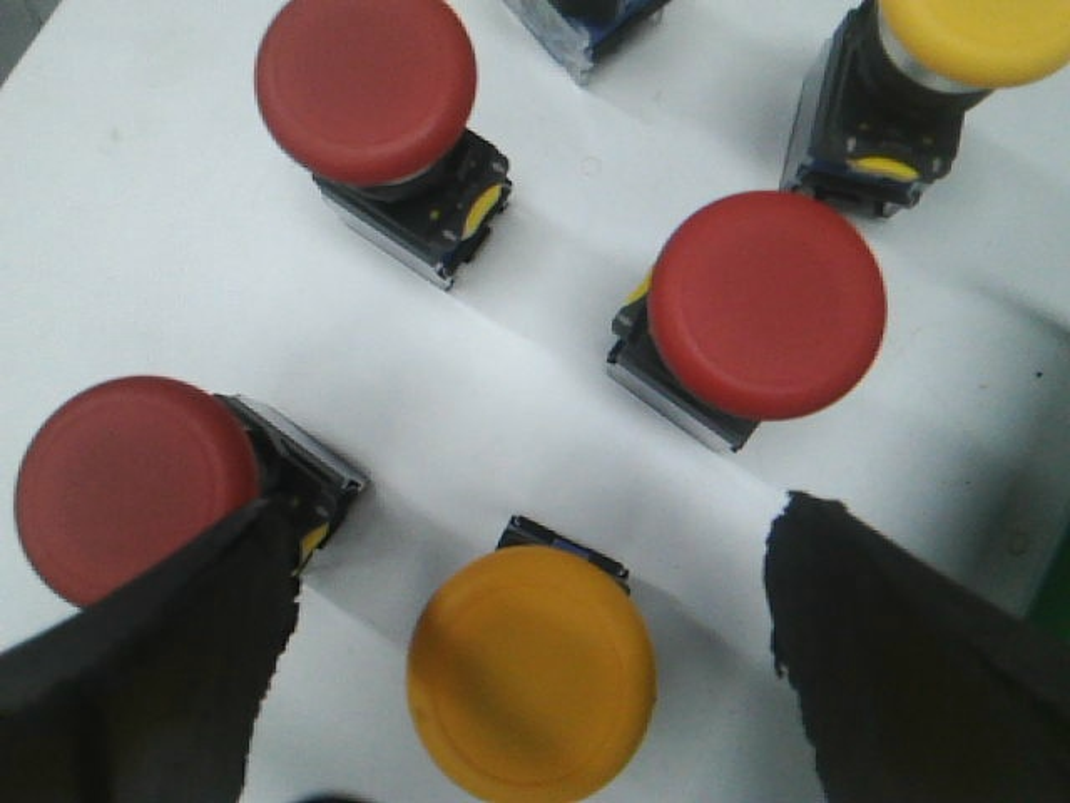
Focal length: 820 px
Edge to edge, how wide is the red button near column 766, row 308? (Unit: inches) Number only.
1.5
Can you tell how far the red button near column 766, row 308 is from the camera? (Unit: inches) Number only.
5.2
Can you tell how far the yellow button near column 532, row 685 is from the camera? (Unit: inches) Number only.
4.9
